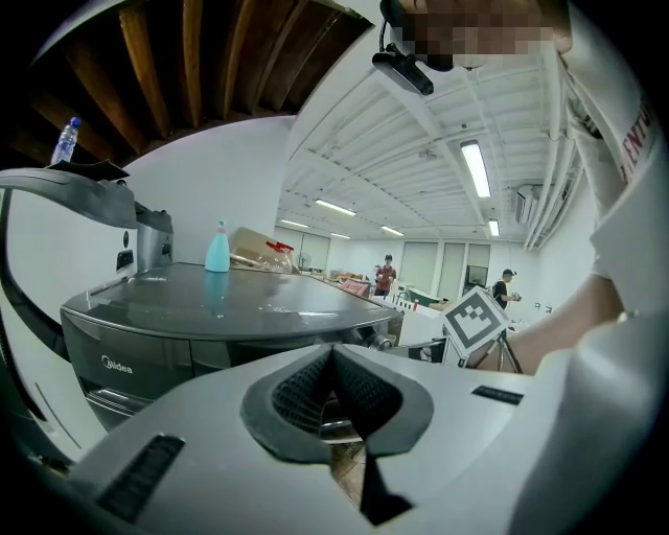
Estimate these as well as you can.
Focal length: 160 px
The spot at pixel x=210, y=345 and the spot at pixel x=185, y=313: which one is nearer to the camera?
The spot at pixel x=210, y=345.
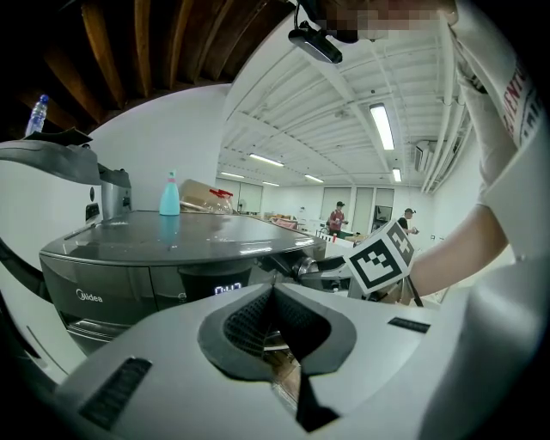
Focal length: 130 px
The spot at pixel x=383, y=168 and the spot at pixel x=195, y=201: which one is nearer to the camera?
The spot at pixel x=195, y=201.
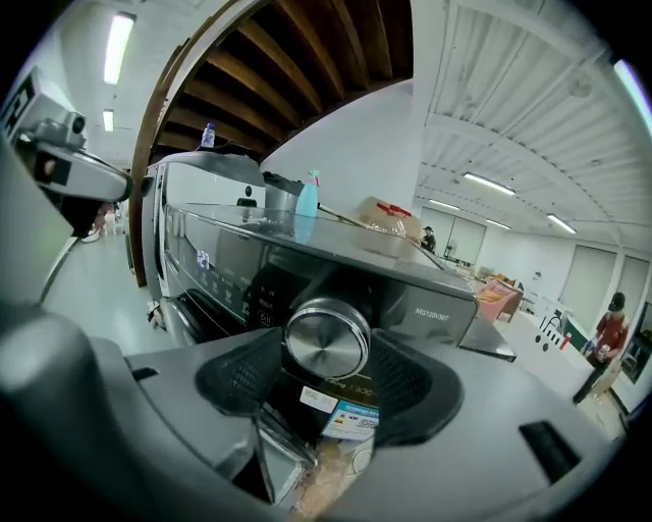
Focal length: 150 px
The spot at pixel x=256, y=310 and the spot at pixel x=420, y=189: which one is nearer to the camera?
The spot at pixel x=256, y=310.
